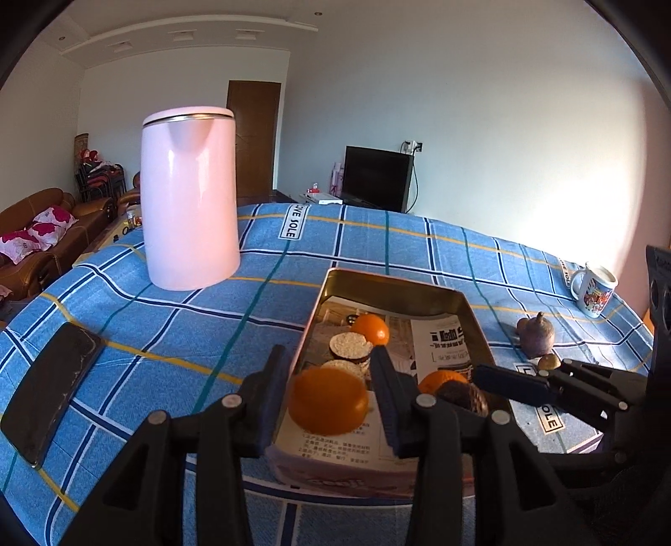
Estimate the distance between the camera and the surface at (x=220, y=173). Tell me briefly. -> 25.5 centimeters.
If I'm looking through this camera, how far away is the surface at (x=431, y=209)? Tell me briefly. -> About 155.9 centimeters from the camera.
Does the surface at (x=394, y=356) fall at a range of less than 10 centimeters from the camera? (yes/no) -> No.
Find the depth of the surface at (x=386, y=280). Tell me briefly. -> Maybe 26.1 centimeters.
What's the camera's distance to the surface at (x=297, y=170)? Tell me briefly. -> Close to 335.6 centimeters.
How far away from the viewer does the surface at (x=531, y=328) sit? Tell me briefly. -> Close to 22.2 centimeters.
